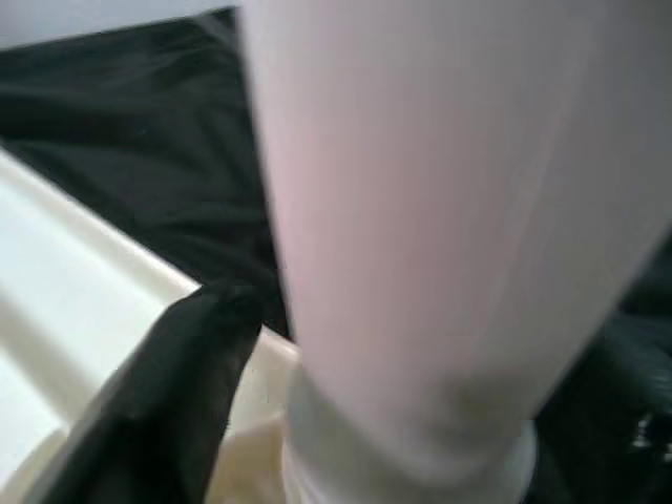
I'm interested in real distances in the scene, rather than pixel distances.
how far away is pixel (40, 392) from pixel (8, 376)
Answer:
Approx. 1.0 inches.
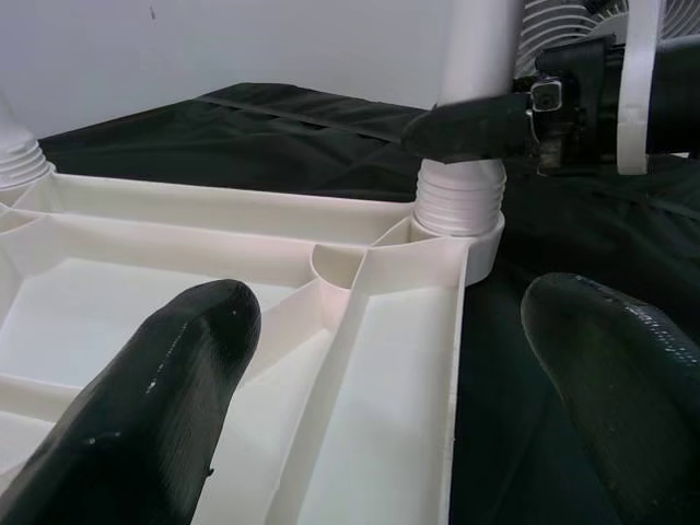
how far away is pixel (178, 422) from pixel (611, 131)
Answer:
Approx. 8.1 inches.
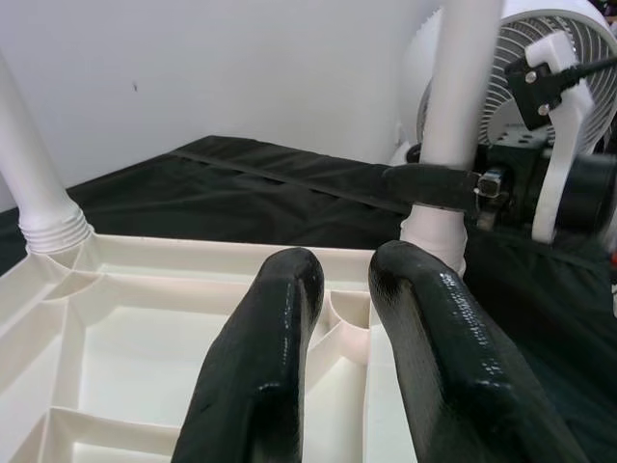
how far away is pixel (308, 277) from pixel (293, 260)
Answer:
Approx. 0.2 inches.
